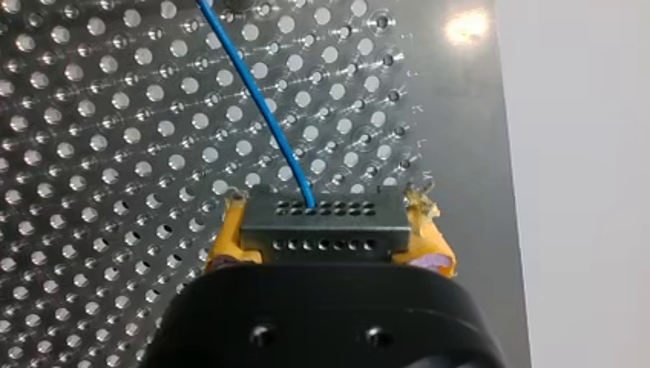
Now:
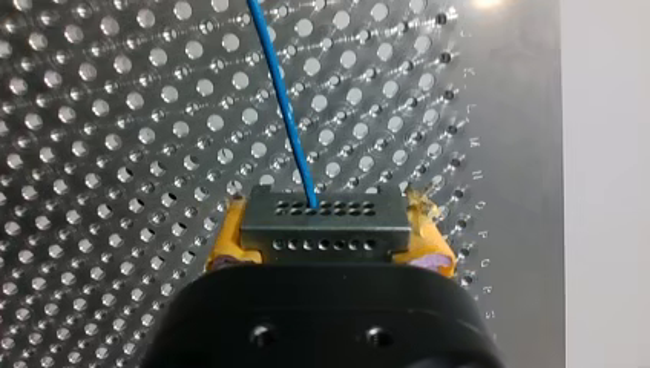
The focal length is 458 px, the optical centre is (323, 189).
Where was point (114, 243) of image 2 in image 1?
[109, 276]
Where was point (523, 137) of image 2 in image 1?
[476, 163]
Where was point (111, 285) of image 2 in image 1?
[103, 316]
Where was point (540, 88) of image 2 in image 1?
[486, 119]
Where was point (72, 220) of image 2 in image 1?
[68, 254]
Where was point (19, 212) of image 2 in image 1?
[15, 248]
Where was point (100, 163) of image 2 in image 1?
[92, 201]
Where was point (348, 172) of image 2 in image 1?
hidden
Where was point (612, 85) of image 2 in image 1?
[553, 114]
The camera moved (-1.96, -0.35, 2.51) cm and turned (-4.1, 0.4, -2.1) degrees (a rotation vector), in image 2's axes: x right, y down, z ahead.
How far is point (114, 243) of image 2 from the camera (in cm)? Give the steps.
Same point in image 1: (109, 276)
Lens distortion: small
With the camera's turn undone = (109, 276) rotated by (4.1, -0.4, 2.1) degrees = (105, 235)
Shift in x = 105 - 114 = -9 px, too small to triangulate
Depth ≈ 29.0 cm
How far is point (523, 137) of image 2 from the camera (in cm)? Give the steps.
Same point in image 1: (476, 163)
Lens distortion: small
With the camera's turn undone = (476, 163) rotated by (4.1, -0.4, 2.1) degrees = (475, 136)
Shift in x = 475 - 523 = -48 px
Pixels from centre = 475 - 323 = 152 px
Depth = (focal length × move right - pixels from centre × move ahead) / shift = (458 × (-1.96) - 152 × 2.51) / (-48) = (-897.68 - 381.52) / (-48) = -1279.2 / (-48) = 26.7 cm
